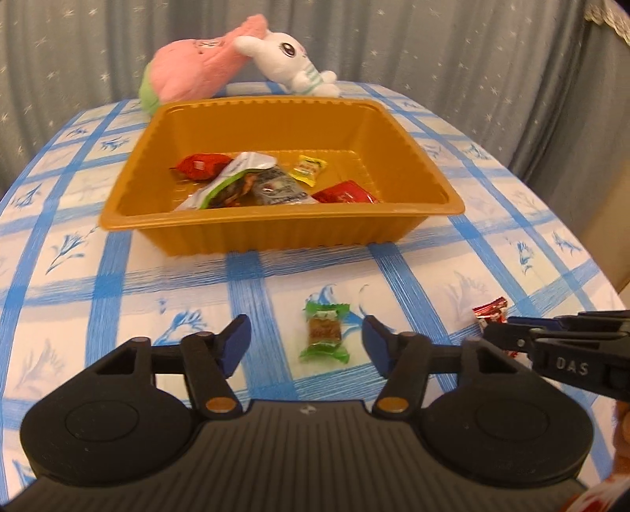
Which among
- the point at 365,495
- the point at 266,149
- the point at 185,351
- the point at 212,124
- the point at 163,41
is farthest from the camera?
the point at 163,41

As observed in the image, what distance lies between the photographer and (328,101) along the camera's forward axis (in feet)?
1.042

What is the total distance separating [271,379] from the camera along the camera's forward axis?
16.6 cm

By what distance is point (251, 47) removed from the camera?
1.187ft

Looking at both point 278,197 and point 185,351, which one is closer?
point 185,351

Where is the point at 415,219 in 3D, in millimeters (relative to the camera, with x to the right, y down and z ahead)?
(86, -24, 222)

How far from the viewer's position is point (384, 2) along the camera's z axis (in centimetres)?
55.4

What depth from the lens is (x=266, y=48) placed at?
365 millimetres

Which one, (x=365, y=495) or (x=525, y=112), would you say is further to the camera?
(x=525, y=112)

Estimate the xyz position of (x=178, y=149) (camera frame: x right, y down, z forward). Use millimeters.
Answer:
(-148, -115, 301)

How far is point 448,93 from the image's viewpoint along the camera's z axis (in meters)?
0.845

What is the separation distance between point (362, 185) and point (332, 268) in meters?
0.122

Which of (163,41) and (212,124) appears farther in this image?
(163,41)

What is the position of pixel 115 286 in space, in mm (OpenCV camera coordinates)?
(-151, 30, 196)

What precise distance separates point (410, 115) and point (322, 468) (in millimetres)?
598

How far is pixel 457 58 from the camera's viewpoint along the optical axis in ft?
2.434

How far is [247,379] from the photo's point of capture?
164 mm

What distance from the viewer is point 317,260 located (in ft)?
0.776

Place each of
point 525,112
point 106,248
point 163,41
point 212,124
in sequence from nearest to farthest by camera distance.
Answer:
point 106,248
point 212,124
point 163,41
point 525,112

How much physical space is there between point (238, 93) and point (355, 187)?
413 mm

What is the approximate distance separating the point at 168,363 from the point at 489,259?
29.0cm

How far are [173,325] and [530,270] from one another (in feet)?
1.125

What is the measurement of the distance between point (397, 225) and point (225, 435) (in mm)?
208
